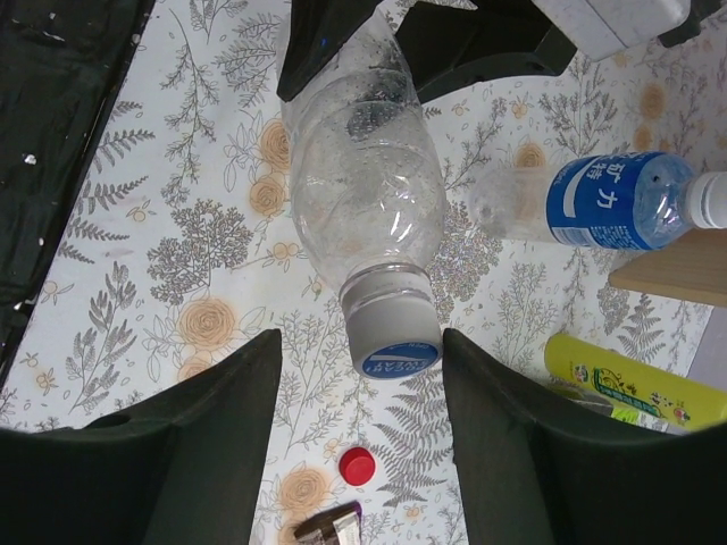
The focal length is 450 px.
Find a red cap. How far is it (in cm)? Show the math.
Location: (357, 466)
Edges: (344, 453), (370, 479)
Apparent span = √((370 - 344)² + (479 - 453)²) = 37 px
Real span ≈ 3.4 cm
Depth = focal length × real span / apparent span = 450 × 3.4 / 37 = 41.4 cm
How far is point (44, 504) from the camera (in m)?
0.045
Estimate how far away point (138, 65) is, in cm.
29.3
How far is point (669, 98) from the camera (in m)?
0.492
